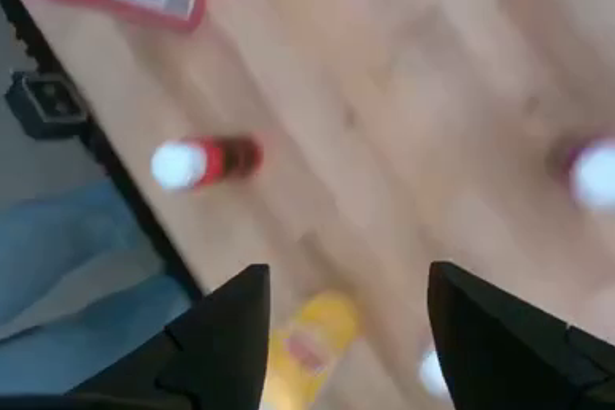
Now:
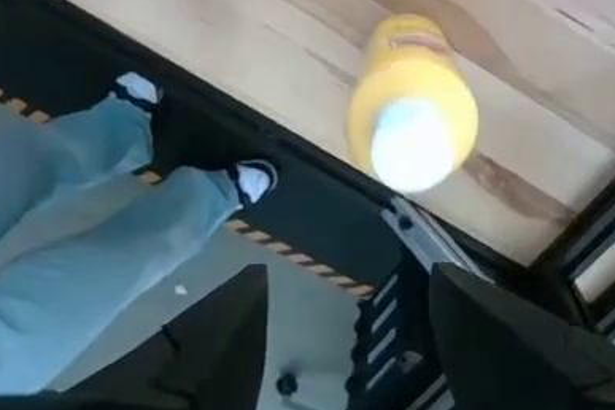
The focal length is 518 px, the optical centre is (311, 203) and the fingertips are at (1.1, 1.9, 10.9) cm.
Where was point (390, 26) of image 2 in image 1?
[314, 306]
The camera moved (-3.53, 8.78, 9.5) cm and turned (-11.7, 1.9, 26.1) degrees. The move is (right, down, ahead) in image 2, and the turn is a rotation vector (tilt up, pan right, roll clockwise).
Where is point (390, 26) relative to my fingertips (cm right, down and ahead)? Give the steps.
Same point in image 1: (314, 306)
Lens distortion: small
Corrected for the turn = (314, 306) rotated by (11.7, -1.9, -26.1) degrees = (318, 195)
Shift in y = 195 - 26 = 169 px
Pixels from centre = 195 - 203 = -8 px
Depth = (focal length × move down - pixels from centre × move ahead) / shift = (518 × 8.78 - (-8) × 9.5) / 169 = (4548.04 - (-76)) / 169 = 4624.04 / 169 = 27.4 cm
Right of the camera = (x - centre x) × depth / focal length = (390 - 311) × 27.4 / 518 = 4.2 cm
Down from the camera = (y - centre y) × depth / focal length = (26 - 203) × 27.4 / 518 = -9.4 cm
From the fingertips = (right, down, depth) - fingertips = (4.2, -9.4, 27.4) - (1.1, 1.9, 10.9) = (3.1, -11.3, 16.5) cm
If I closed now, would that point be between the fingertips? no
